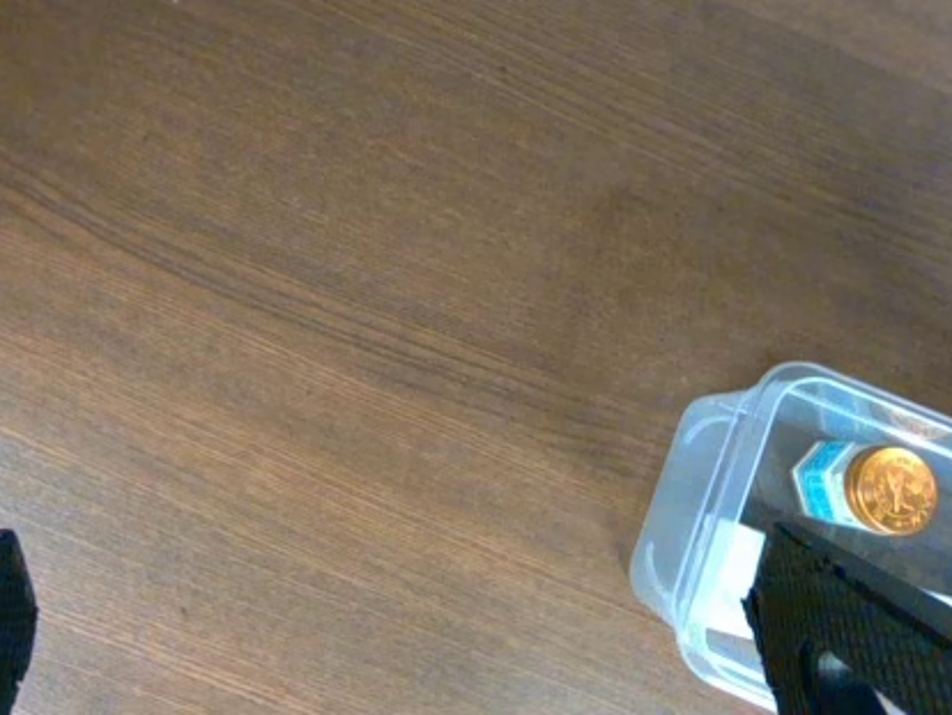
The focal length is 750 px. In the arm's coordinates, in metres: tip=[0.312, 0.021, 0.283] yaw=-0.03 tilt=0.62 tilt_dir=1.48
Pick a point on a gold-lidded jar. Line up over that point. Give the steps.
Gold-lidded jar: at (891, 486)
Where the gripper would land: (371, 459)
Gap right in the picture ≈ 0.237 m
Gap up in the picture ≈ -0.009 m
Picture right, in the arm's axes = (cos(yaw), sin(yaw)) = (cos(-0.03), sin(-0.03)) = (1.000, -0.030)
Picture up, in the arm's axes = (-sin(yaw), cos(yaw)) = (0.030, 1.000)
Move = gap right × picture right + gap up × picture up = 0.237 × (1.000, -0.030) + (-0.009) × (0.030, 1.000) = (0.237, -0.016) m
Target = tip + move = (0.312, 0.021) + (0.237, -0.016) = (0.549, 0.005) m
Length of the move = √(0.237² + (-0.016)²) = 0.238 m
Lined up before the move (within 0.02 m)? 0.238 ≥ 0.02, so no
